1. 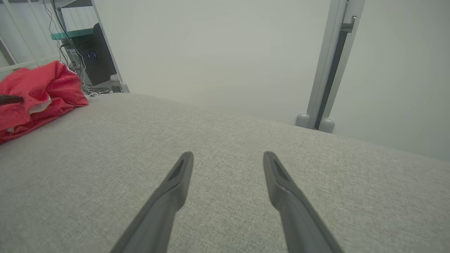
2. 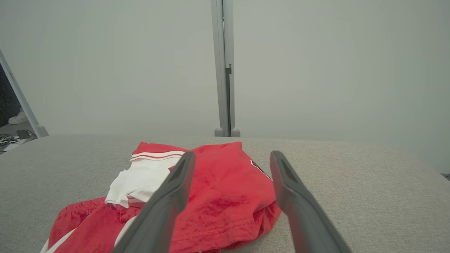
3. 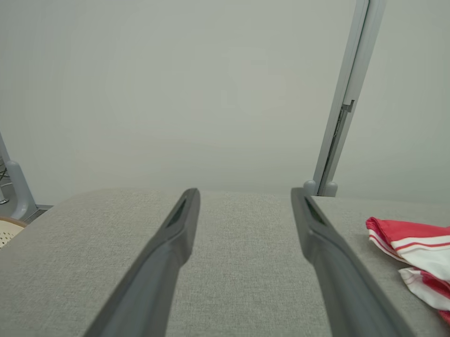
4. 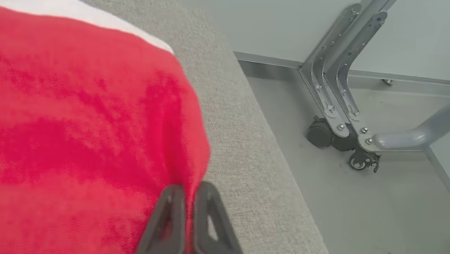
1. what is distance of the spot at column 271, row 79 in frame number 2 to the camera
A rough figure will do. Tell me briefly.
The camera is 70 centimetres from the spot at column 271, row 79 in frame number 2.
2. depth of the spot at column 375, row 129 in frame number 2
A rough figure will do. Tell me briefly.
Estimated at 71 centimetres.
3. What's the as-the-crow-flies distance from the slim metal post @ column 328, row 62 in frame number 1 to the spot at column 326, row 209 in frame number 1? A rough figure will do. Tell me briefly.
Around 46 centimetres, point to point.
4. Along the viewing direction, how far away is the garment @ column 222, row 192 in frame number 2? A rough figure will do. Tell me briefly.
Looks like 18 centimetres.
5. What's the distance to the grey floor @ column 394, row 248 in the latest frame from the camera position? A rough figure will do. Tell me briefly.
Around 70 centimetres.
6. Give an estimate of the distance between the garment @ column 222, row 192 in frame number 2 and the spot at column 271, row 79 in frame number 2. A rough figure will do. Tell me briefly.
Roughly 59 centimetres.
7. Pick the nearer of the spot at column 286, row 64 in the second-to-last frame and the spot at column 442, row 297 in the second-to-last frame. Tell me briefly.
The spot at column 442, row 297 in the second-to-last frame is nearer the lens.
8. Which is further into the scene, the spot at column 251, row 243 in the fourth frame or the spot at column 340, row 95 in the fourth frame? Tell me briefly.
It's the spot at column 340, row 95 in the fourth frame.
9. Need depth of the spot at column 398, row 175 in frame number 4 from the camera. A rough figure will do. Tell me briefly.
Somewhere near 87 centimetres.
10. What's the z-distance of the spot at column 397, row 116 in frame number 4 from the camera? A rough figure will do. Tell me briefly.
Estimated at 97 centimetres.
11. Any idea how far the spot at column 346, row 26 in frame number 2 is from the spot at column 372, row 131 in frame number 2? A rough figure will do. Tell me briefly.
About 41 centimetres, straight-line.
